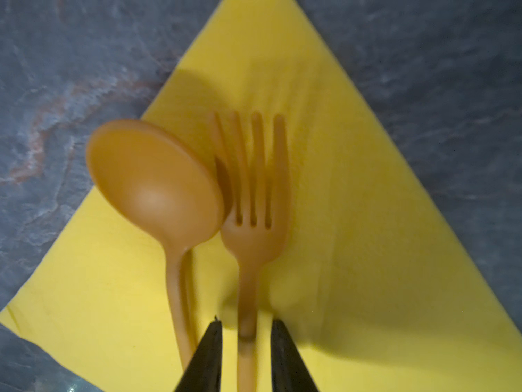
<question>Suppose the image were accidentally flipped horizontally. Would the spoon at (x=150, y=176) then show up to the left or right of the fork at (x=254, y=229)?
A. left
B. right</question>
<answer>B</answer>
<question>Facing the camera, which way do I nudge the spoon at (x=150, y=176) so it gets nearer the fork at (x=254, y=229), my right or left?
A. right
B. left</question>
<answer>B</answer>
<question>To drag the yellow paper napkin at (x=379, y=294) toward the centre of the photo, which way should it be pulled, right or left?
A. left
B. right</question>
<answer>A</answer>
